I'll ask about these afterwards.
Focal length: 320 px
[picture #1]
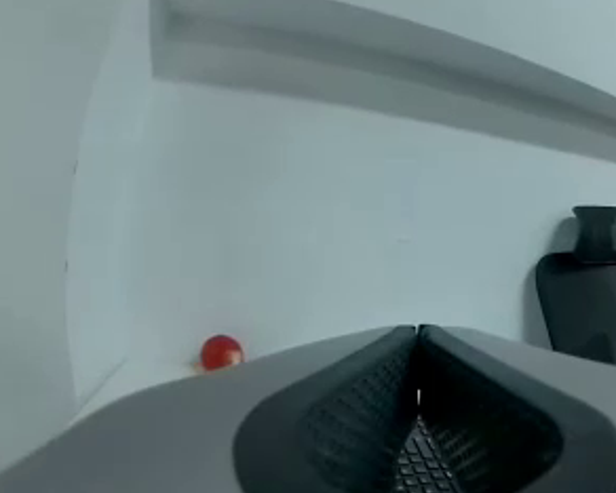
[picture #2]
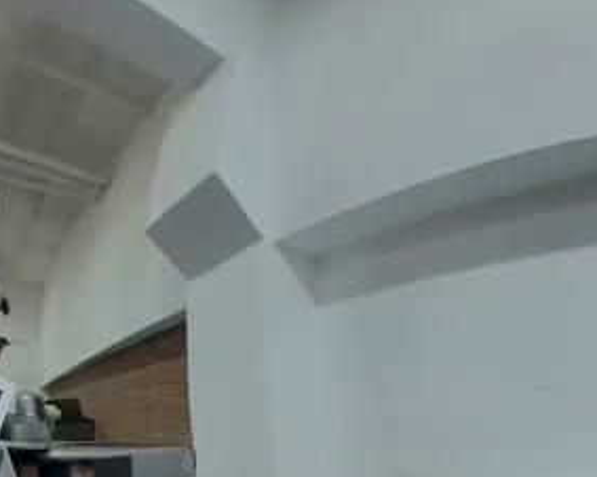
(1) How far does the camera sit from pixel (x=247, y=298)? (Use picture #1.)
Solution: 723 mm
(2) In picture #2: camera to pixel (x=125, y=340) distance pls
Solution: 1767 mm
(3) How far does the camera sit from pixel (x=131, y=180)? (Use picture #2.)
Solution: 2344 mm
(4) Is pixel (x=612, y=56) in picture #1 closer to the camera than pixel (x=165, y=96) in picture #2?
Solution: Yes
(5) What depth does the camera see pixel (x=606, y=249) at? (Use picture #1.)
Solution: 674 mm
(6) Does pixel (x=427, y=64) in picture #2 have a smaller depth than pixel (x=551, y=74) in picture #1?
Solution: No
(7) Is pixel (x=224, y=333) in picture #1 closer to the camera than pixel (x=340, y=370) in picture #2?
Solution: Yes
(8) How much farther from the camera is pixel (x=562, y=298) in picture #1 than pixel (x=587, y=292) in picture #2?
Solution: 223 mm
